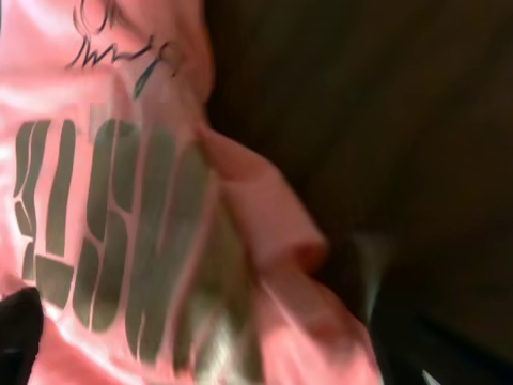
* **lateral move to align with the pink garment at column 137, row 215 (centimetres):** 2 left
* **Up/down (gripper camera) from the gripper axis to the pink garment at column 137, row 215:** up
* **the pink garment at column 137, row 215 depth along approach from the gripper tips (centimetres):** 1
